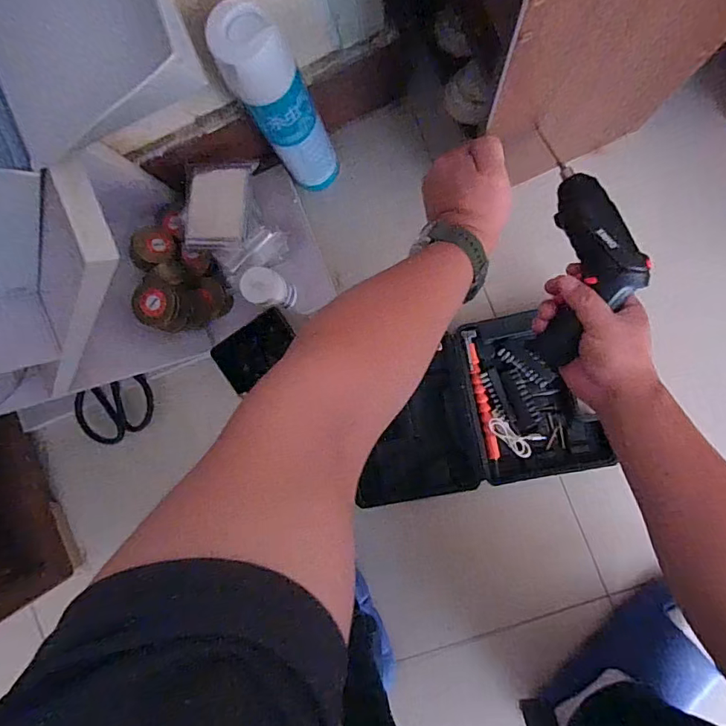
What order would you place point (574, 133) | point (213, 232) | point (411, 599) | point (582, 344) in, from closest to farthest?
point (582, 344)
point (574, 133)
point (213, 232)
point (411, 599)

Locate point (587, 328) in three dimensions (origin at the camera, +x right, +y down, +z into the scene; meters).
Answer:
(0.202, -0.031, 0.425)

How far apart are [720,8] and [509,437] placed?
17.99 inches

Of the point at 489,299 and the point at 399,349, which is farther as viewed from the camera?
the point at 489,299

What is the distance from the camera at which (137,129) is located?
21.01 inches

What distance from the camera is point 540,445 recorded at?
0.62m

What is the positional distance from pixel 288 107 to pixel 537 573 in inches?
25.72

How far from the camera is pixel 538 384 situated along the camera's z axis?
0.62 m

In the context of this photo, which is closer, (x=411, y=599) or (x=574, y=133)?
(x=574, y=133)

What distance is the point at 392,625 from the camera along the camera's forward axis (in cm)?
65.4

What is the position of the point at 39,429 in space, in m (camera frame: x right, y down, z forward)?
(-0.477, 0.098, 0.696)

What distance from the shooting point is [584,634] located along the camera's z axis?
0.61 meters

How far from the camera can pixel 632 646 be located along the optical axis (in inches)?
22.78

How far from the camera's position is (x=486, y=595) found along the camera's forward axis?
665mm

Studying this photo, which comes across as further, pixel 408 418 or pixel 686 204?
pixel 686 204

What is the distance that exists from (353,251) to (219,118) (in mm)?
231

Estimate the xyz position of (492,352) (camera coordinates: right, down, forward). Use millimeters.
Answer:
(170, -14, 618)

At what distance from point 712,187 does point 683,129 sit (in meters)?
0.09

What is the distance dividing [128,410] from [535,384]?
562 millimetres

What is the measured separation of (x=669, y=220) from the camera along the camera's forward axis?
0.72 metres

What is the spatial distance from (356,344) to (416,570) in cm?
47.6

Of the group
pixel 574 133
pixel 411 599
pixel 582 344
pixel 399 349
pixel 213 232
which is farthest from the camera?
pixel 411 599

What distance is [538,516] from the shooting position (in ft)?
2.18
